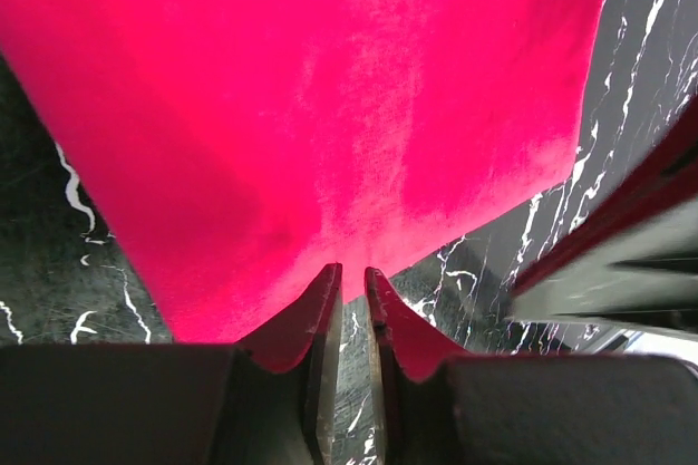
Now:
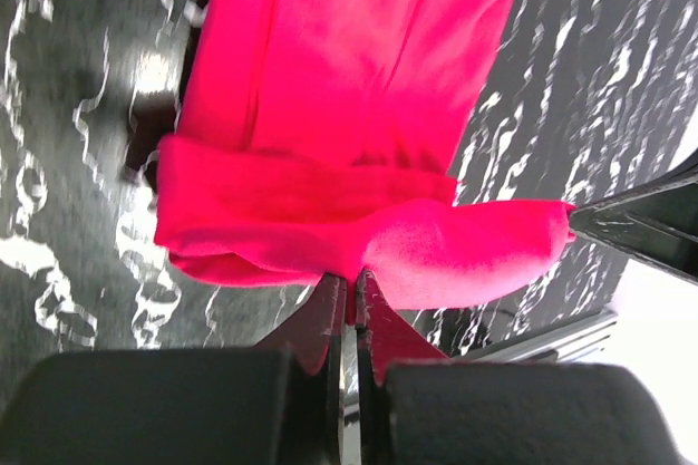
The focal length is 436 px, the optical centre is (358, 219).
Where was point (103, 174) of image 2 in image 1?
hidden
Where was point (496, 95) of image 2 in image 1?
hidden
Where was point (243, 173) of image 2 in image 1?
hidden
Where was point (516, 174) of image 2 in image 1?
[591, 197]
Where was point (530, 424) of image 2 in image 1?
on the gripper
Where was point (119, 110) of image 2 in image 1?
hidden
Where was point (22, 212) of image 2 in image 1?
out of view
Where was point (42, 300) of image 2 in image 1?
out of view
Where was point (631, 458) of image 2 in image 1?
on the gripper
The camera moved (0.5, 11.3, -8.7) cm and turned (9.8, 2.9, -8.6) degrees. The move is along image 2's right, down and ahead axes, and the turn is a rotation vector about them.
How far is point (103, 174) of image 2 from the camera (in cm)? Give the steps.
Match in image 1: hidden, so can't triangulate
Depth by eye ≈ 22.3 cm
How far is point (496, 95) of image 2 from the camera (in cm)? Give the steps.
Match in image 1: hidden, so can't triangulate
Depth by eye ≈ 37.1 cm
